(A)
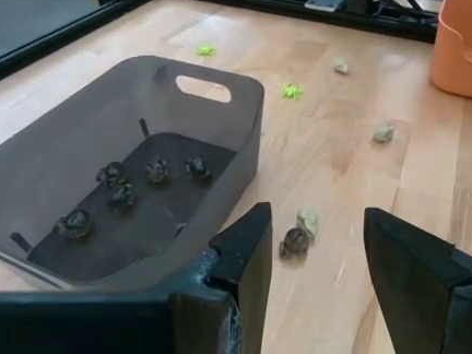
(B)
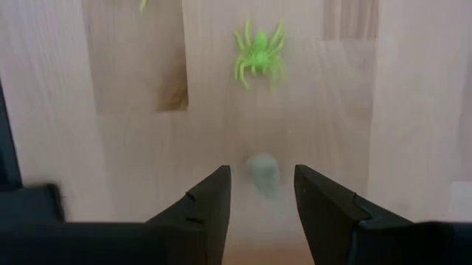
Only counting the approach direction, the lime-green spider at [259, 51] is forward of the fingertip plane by 29 mm.
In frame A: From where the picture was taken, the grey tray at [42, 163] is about 260 mm away.
